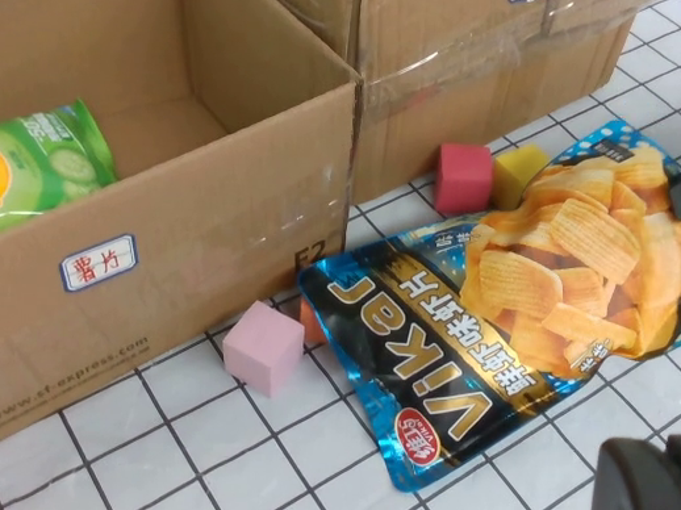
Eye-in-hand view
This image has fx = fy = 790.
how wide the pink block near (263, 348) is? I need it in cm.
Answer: Around 4.7 centimetres.
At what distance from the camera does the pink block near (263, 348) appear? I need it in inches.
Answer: Around 18.4 inches.
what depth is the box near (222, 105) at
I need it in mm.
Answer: Around 598 millimetres.
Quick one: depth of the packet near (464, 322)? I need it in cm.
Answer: Around 48.4 centimetres.
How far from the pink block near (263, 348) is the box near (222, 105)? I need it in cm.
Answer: Around 22.3 centimetres.
